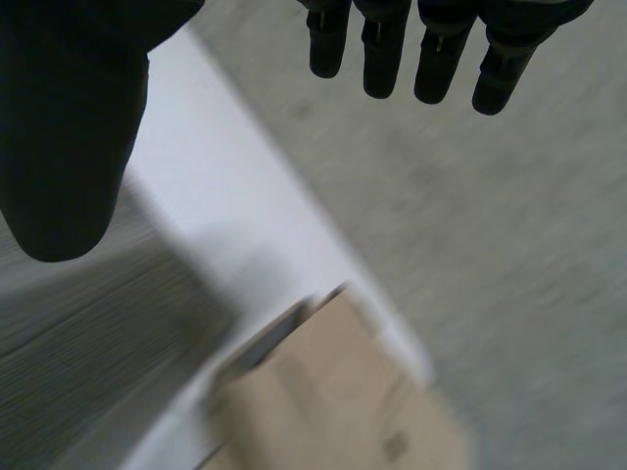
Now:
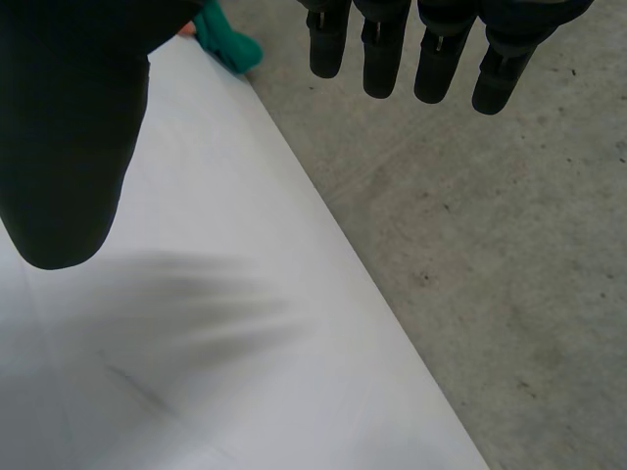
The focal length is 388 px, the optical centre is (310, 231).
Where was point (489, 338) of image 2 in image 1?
[371, 162]
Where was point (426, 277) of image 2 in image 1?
[308, 106]
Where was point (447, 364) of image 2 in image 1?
[334, 193]
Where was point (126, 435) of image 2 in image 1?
out of view
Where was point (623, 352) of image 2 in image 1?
[490, 158]
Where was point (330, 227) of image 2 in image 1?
[196, 58]
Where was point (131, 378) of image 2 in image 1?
out of view
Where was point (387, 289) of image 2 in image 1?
[271, 124]
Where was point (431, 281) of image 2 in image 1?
[313, 109]
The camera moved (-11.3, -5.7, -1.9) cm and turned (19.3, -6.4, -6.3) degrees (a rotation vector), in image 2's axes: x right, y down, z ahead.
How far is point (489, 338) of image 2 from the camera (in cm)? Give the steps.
In image 1: (371, 162)
Lens distortion: small
With the camera's turn undone = (371, 162) rotated by (-19.3, 6.4, 6.3) degrees = (417, 304)
Parallax in x = 417 - 489 = -72 px
Pixels from centre = 417 - 310 = 107 px
Depth = (focal length × move right - pixels from centre × move ahead) / parallax = (388 × (-11.3) - 107 × (-1.9)) / (-72) = (-4384.4 - (-203.3)) / (-72) = -4181.1 / (-72) = 58.1 cm
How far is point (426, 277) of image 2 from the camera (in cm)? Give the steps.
In image 1: (308, 106)
Lens distortion: small
With the camera's turn undone = (308, 106) rotated by (-19.3, 6.4, 6.3) degrees = (357, 243)
Parallax in x = 357 - 426 = -69 px
Pixels from centre = 357 - 310 = 47 px
Depth = (focal length × move right - pixels from centre × move ahead) / parallax = (388 × (-11.3) - 47 × (-1.9)) / (-69) = (-4384.4 - (-89.3)) / (-69) = -4295.1 / (-69) = 62.2 cm
